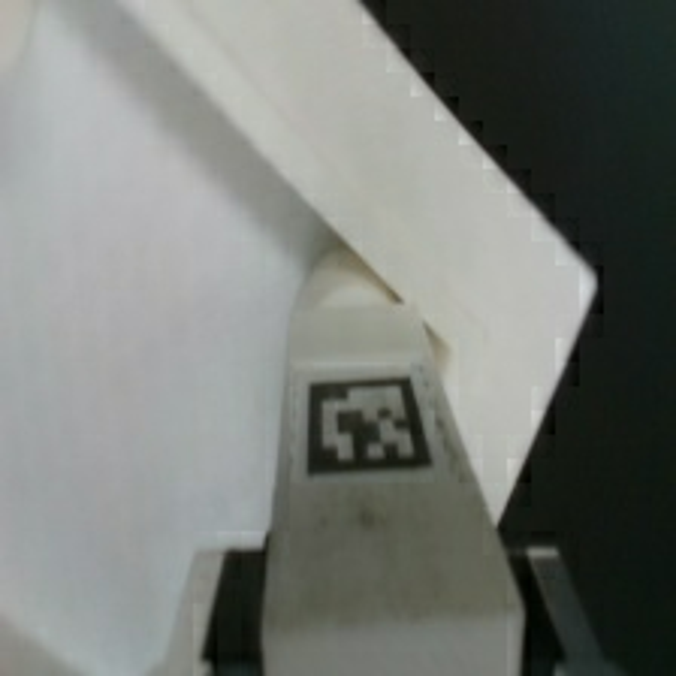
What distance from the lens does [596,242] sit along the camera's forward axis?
0.147 metres

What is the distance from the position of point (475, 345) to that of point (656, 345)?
0.245ft

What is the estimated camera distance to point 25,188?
13.6 cm

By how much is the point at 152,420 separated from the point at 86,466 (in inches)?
0.92

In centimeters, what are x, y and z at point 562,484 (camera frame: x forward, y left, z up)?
(16.2, -7.4, -2.9)

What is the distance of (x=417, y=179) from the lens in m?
0.114

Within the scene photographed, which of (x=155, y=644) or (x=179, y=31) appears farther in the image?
(x=155, y=644)

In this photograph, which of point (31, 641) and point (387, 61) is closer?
point (387, 61)

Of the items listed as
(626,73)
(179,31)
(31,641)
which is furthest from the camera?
(31,641)

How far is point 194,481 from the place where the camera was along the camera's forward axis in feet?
0.505

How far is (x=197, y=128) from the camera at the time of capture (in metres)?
0.134

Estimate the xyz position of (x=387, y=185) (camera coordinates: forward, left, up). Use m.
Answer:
(0.114, -0.011, 0.020)

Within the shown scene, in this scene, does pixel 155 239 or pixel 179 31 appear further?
pixel 155 239

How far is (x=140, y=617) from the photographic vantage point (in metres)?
0.162

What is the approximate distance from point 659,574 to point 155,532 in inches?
6.91

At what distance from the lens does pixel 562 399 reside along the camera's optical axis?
0.513ft

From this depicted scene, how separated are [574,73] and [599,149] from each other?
0.015 metres

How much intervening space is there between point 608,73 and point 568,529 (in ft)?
0.278

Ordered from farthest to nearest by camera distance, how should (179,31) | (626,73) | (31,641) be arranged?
1. (31,641)
2. (626,73)
3. (179,31)

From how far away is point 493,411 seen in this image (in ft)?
0.412

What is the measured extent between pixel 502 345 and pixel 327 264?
49 mm

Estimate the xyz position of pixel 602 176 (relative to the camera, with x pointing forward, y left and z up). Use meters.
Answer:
(0.144, -0.078, 0.026)

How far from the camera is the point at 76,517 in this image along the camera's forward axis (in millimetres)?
155
